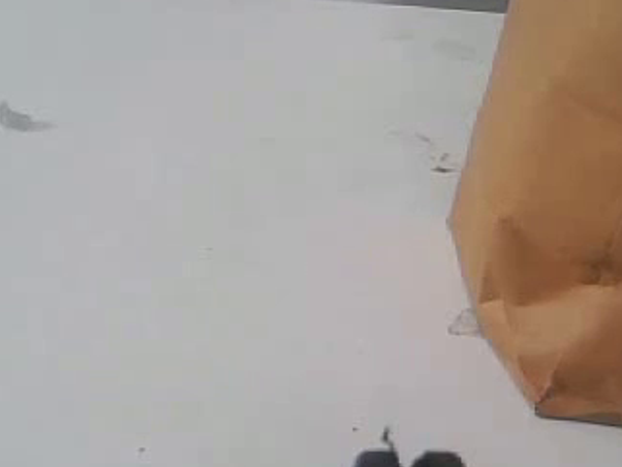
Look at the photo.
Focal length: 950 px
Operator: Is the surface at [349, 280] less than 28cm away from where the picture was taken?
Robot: Nope.
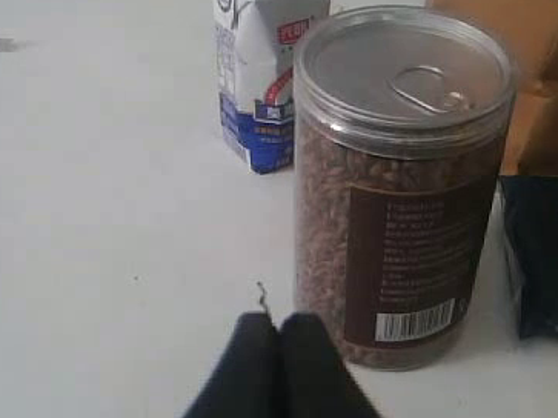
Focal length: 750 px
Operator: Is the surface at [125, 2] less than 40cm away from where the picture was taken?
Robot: Nope.
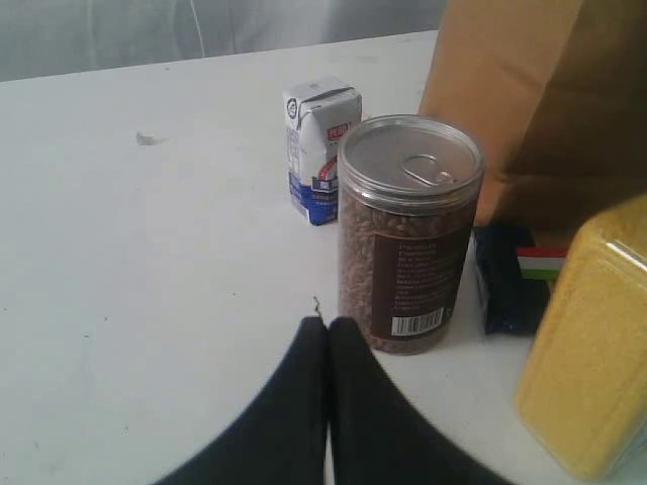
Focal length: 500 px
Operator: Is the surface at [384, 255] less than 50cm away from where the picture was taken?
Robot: Yep.
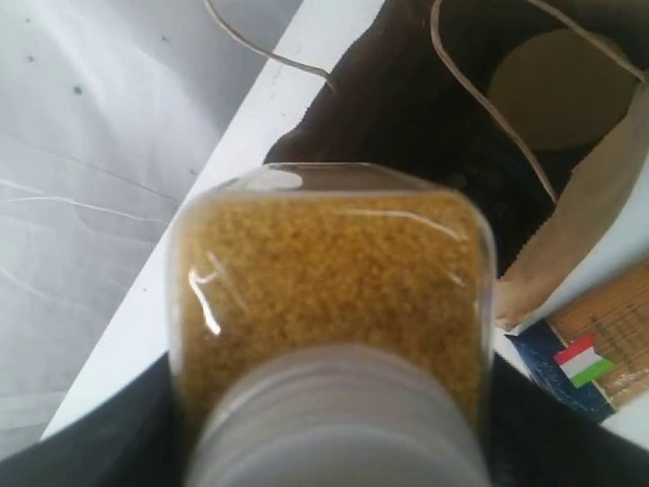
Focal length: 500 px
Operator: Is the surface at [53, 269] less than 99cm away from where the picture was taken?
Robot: Yep.
